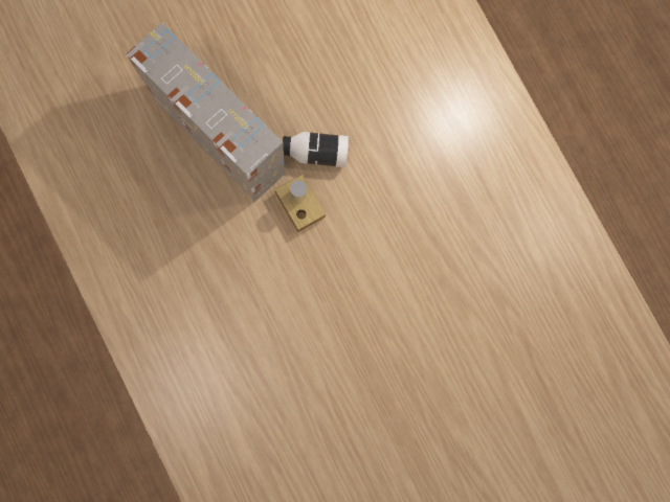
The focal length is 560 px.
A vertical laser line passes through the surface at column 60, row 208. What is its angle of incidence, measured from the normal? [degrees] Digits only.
0
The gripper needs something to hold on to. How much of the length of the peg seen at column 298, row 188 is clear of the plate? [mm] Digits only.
43
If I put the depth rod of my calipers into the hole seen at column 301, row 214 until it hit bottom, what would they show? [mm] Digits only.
25
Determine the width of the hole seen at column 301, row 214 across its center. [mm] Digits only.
16
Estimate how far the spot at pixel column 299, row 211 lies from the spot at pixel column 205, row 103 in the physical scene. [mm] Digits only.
235
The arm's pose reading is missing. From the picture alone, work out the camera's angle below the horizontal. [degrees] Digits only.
82
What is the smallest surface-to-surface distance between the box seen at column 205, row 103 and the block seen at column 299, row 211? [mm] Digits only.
11
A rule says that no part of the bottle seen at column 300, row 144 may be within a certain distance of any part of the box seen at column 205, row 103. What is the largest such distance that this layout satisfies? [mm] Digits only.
15
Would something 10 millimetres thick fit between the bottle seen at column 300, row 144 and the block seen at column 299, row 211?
yes
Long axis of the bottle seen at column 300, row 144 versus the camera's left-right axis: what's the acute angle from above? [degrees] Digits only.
5
